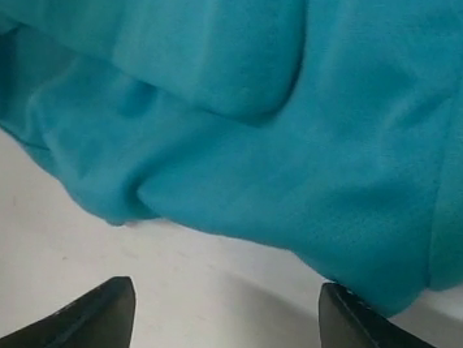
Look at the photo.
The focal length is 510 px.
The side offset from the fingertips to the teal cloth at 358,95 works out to 3.3 cm to the right.
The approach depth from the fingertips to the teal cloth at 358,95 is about 2.1 cm.
